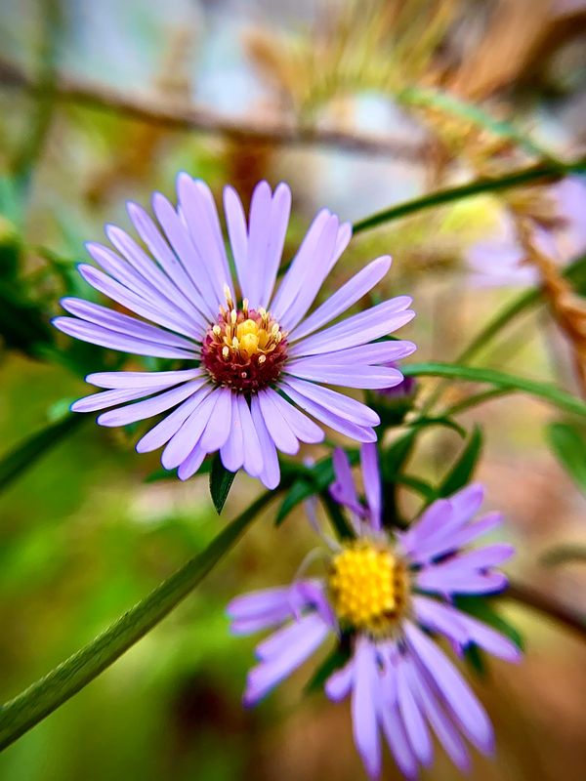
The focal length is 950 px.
**Measure the purple petal at (118, 340) for me, longest side.**
0.4 inches

